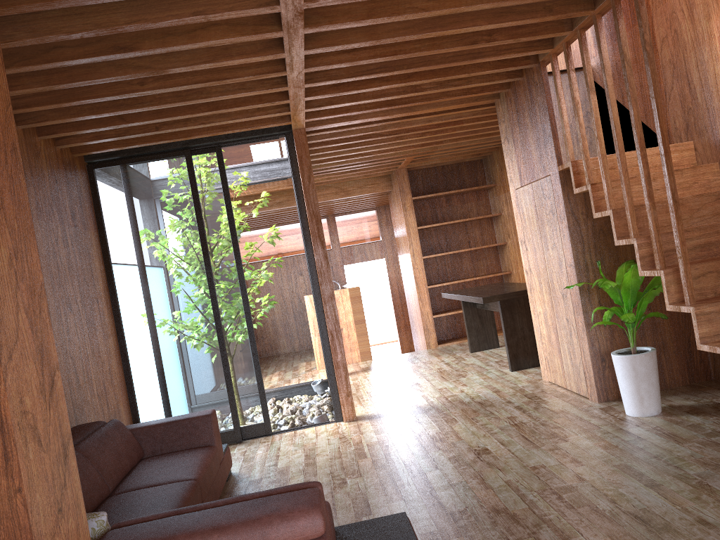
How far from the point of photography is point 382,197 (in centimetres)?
905

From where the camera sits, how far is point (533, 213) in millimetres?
4684

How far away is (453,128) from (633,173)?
93.0 inches

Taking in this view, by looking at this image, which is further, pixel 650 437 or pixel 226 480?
pixel 226 480

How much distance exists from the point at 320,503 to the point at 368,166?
5.82 meters

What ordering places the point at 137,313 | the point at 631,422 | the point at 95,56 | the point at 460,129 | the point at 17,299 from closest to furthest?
the point at 17,299
the point at 95,56
the point at 631,422
the point at 137,313
the point at 460,129

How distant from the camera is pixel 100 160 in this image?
15.4 feet

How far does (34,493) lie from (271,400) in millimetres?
5512

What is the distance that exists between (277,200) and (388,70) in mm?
4544

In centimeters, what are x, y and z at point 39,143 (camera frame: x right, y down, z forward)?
(-204, -80, 383)

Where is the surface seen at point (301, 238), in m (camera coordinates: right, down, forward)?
(-1.13, -0.57, 10.26)

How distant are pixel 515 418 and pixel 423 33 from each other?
2470 millimetres

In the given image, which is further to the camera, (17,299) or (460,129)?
(460,129)

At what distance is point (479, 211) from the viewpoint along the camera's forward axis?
8332 millimetres

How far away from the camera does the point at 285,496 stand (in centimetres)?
175

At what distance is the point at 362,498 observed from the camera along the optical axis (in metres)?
3.17

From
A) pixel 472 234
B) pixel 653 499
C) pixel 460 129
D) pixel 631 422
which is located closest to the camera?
pixel 653 499

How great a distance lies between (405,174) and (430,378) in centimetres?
294

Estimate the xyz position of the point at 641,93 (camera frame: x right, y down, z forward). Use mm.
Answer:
(1945, -1293, 4469)

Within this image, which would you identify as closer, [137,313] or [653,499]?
[653,499]

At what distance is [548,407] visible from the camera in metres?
4.24

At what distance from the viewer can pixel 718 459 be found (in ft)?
9.44

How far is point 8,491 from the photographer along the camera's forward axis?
1192 mm
